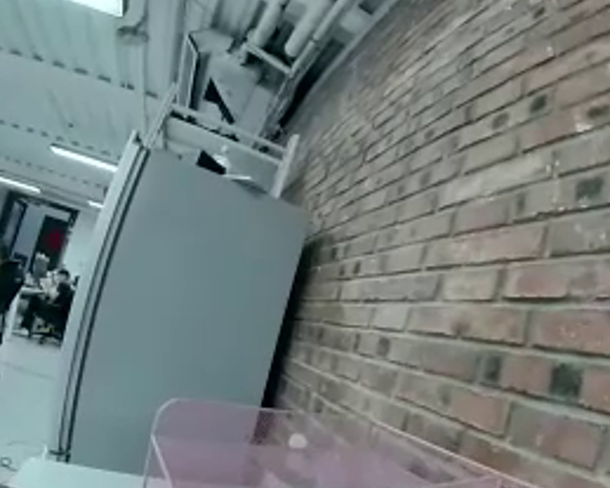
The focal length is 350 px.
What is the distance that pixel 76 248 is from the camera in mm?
5988

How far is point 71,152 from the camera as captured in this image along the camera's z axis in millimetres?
4695

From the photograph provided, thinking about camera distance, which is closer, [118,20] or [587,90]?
[587,90]

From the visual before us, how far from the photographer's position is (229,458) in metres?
0.358

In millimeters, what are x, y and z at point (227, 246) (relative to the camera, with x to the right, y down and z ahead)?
(-212, 4, 986)

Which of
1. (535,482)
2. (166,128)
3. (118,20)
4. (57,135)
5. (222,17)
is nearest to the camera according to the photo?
(535,482)

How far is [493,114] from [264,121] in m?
2.117

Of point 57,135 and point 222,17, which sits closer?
point 222,17

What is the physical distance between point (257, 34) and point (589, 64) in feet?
5.737

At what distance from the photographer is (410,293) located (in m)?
0.619

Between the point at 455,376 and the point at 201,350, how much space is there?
2.253ft

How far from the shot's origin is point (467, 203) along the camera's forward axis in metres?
0.567

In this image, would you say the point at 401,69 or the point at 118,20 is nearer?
the point at 401,69

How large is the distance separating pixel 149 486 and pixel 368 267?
0.608 metres

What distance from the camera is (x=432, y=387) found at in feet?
1.576

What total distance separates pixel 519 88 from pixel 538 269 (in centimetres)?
34.5

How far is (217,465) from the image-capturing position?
34.8 centimetres

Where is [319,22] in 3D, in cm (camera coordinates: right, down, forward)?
(4.0, -101.1, 156.0)

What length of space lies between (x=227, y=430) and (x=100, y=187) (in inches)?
235.38

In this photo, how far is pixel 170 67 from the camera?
9.283 ft

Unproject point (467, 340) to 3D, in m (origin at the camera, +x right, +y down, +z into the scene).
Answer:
(0.229, 0.132, 0.456)

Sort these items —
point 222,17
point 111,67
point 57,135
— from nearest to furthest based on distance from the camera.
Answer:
1. point 222,17
2. point 111,67
3. point 57,135

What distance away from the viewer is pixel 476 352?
43.2cm
